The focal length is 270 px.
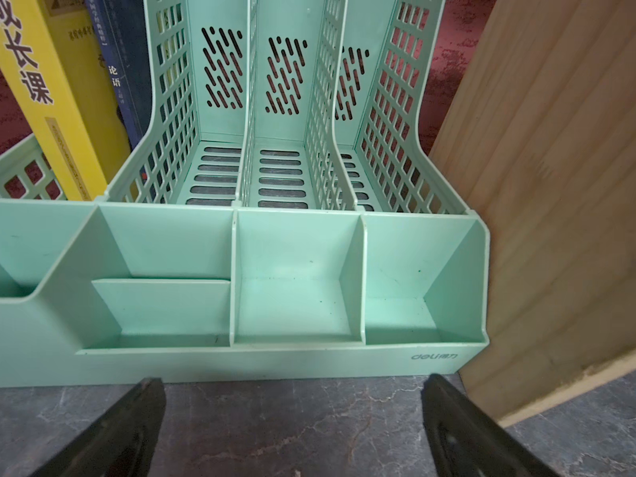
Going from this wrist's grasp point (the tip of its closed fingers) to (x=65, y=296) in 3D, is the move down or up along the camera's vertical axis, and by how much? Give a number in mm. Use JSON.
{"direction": "up", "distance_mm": 24}

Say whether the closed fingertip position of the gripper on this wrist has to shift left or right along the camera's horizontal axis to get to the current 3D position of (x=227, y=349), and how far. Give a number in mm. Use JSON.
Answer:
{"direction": "left", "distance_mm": 42}

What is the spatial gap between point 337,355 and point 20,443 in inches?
7.19

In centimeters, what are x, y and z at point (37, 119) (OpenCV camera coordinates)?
(-19.9, -7.9, 16.9)

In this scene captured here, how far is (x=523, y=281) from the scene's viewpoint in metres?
0.165

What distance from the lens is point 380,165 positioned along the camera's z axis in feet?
1.089

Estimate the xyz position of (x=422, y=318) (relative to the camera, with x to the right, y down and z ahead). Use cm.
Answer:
(8.6, 6.2, 23.4)

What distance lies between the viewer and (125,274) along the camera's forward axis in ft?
0.556

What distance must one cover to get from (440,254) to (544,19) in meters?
0.140

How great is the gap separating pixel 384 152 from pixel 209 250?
9.27 inches

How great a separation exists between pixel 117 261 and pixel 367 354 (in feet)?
0.549

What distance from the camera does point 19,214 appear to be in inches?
5.30

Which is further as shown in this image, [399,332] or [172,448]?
[399,332]

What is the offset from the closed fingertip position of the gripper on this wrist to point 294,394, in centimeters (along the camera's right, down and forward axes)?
(-0.7, 4.7, 8.1)

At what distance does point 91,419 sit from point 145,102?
0.756ft

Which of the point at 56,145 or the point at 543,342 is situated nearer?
the point at 543,342

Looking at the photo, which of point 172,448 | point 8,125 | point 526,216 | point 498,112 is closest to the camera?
point 172,448

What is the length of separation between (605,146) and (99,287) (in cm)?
25.8

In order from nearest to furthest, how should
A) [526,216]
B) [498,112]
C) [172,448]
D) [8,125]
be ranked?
1. [172,448]
2. [526,216]
3. [498,112]
4. [8,125]

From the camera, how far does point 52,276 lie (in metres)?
0.109

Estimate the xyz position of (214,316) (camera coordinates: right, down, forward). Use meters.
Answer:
(-0.069, 0.048, 0.169)

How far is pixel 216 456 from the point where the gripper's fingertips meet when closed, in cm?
9.7

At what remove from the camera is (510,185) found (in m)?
0.177

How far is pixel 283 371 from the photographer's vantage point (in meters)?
0.172

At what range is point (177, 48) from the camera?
259mm

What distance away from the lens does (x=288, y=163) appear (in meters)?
0.372

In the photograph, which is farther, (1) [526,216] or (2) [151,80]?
(2) [151,80]
